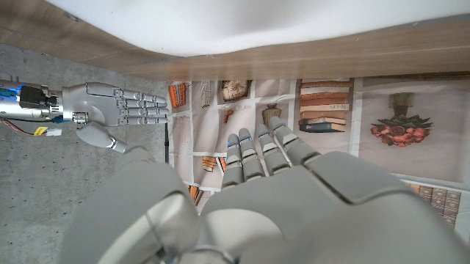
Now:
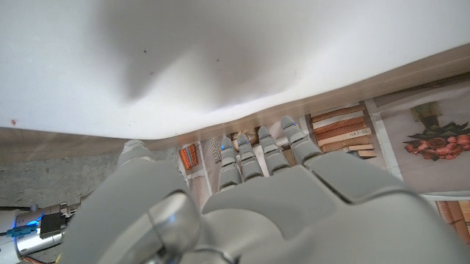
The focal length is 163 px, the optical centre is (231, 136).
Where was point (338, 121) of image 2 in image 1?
[325, 92]
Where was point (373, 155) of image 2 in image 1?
[342, 129]
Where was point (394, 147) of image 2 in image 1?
[362, 127]
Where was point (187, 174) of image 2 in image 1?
[173, 112]
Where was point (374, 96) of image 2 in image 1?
[365, 75]
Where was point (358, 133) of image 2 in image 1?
[337, 107]
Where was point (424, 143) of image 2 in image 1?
[387, 128]
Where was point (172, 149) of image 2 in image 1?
[162, 83]
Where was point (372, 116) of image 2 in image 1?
[355, 94]
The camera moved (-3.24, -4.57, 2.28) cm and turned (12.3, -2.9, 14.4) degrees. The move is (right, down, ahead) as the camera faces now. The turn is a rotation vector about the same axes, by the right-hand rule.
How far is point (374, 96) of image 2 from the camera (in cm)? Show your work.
Same point in image 1: (365, 75)
Lens distortion: small, but non-square pixels can throw off triangulation
Depth by eye ≈ 42.6 cm
